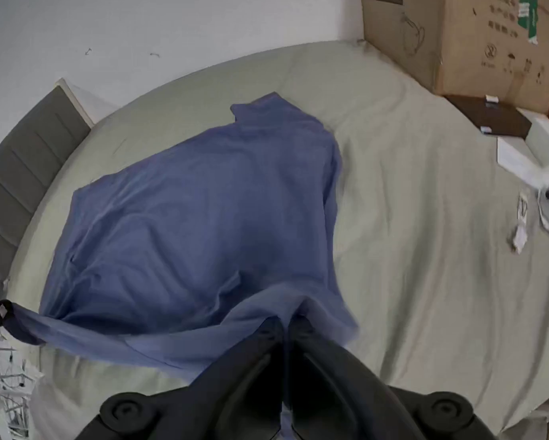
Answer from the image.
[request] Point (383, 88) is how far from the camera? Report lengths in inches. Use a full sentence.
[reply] Point (383, 88) lies at roughly 16.6 in from the camera.
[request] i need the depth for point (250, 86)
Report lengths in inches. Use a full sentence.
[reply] Point (250, 86) appears at a camera distance of 21.8 in.
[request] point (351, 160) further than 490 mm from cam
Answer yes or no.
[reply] no
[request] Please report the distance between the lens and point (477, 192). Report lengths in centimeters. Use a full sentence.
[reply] Point (477, 192) is at a depth of 23.2 cm.
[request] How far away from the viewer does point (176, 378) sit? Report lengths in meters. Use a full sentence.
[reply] The range from the camera to point (176, 378) is 0.195 m.
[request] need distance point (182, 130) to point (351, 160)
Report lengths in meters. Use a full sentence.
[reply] The distance from point (182, 130) to point (351, 160) is 0.403 m.
